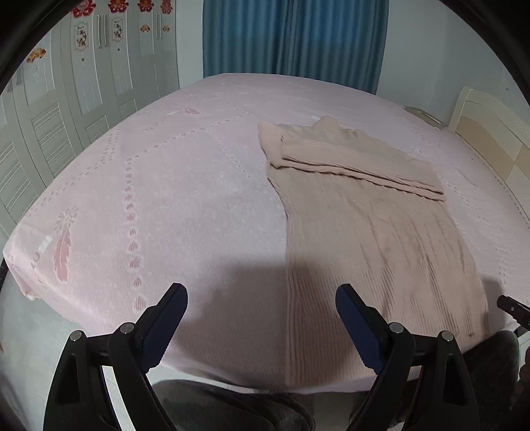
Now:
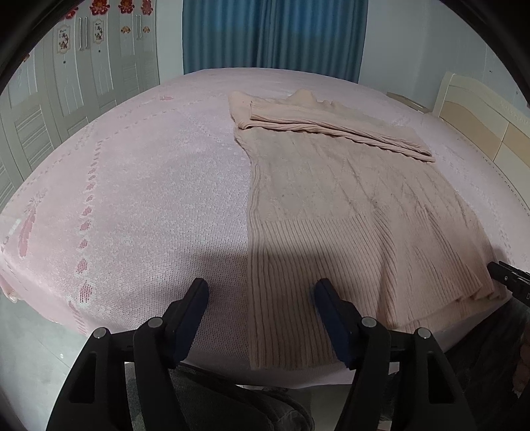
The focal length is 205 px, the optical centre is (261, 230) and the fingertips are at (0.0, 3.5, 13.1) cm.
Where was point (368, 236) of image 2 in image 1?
[375, 291]
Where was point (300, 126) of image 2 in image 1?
[327, 169]
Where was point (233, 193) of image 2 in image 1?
[273, 247]
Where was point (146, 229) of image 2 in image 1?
[200, 276]
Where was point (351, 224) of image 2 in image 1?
[364, 279]
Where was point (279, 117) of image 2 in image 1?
[309, 158]
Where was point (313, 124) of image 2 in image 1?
[339, 167]
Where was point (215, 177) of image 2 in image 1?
[255, 227]
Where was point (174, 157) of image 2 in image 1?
[213, 196]
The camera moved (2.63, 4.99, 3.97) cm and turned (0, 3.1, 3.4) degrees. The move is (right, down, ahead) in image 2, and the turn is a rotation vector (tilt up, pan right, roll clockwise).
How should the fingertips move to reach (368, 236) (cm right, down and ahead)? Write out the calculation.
Same point in image 1: (375, 291)
Lens distortion: too large to triangulate
Depth: about 14.5 cm
Right of the camera: about 8.3 cm
Down from the camera: about 0.5 cm
From the fingertips = (right, down, depth) - fingertips = (8.3, 0.5, 14.5) - (0.0, 3.5, 13.1) = (8.3, -3.0, 1.4) cm
Between the fingers? no
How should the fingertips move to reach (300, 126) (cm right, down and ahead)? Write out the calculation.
Same point in image 1: (327, 169)
Lens distortion: too large to triangulate
Depth: about 26.4 cm
Right of the camera: about 5.6 cm
Down from the camera: about -15.0 cm
From the fingertips = (right, down, depth) - fingertips = (5.6, -15.0, 26.4) - (0.0, 3.5, 13.1) = (5.6, -18.5, 13.3) cm
Between the fingers? no
